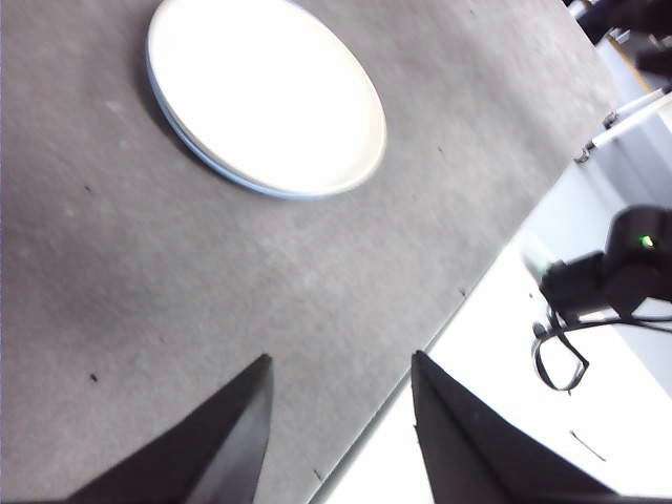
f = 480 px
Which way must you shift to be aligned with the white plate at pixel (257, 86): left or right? From what I can see, left.
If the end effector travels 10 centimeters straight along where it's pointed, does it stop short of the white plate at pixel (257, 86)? Yes
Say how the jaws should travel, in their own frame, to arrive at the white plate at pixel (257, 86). The gripper should go 7.5 centimeters to the left, 6.1 centimeters up and 32.8 centimeters forward.
